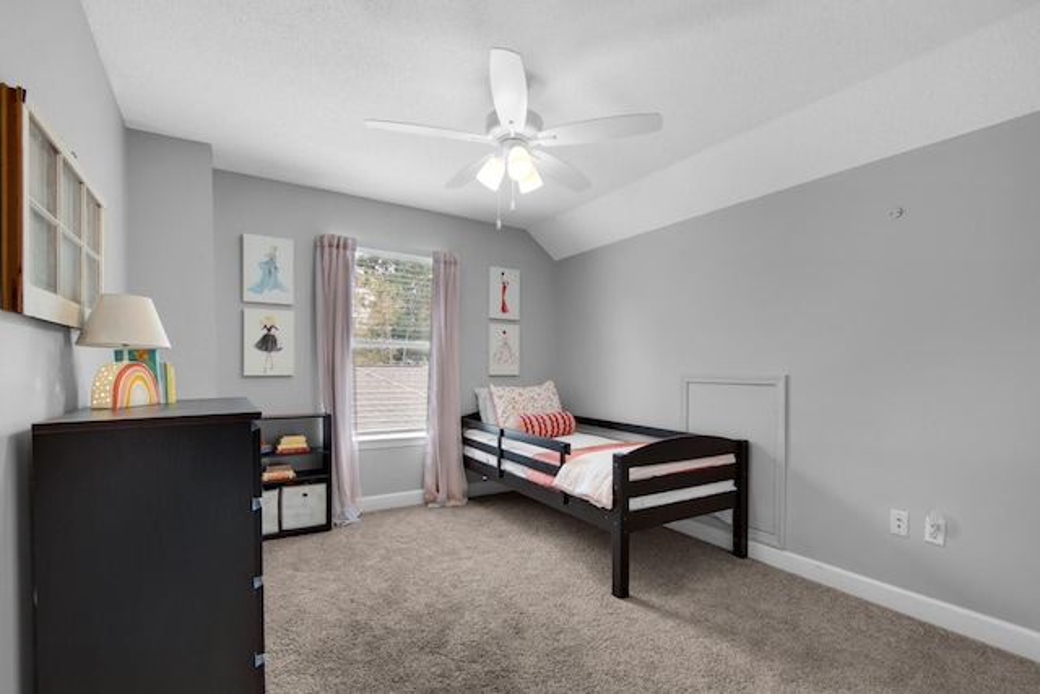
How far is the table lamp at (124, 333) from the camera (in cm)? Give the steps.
Edge pixels: (123, 293), (123, 407)
Real size ≈ 34.6 cm
Size in the image = 407 - 293 = 114 px
Focal length ≈ 500 px
Distance from the camera = focal length * real size / size in the image = 500 * 34.6 / 114 = 151.8 cm
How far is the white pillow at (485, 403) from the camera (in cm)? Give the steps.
Edge pixels: (480, 386), (490, 423)
Real size ≈ 31.7 cm
Size in the image = sqrt((490 - 480)^2 + (423 - 386)^2) = 38 px
Distance from the camera = focal length * real size / size in the image = 500 * 31.7 / 38 = 417.1 cm
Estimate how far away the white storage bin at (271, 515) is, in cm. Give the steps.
Edge pixels: (269, 489), (270, 536)
Real size ≈ 30.0 cm
Size in the image = sqrt((270 - 269)^2 + (536 - 489)^2) = 47 px
Distance from the camera = focal length * real size / size in the image = 500 * 30.0 / 47 = 319.1 cm
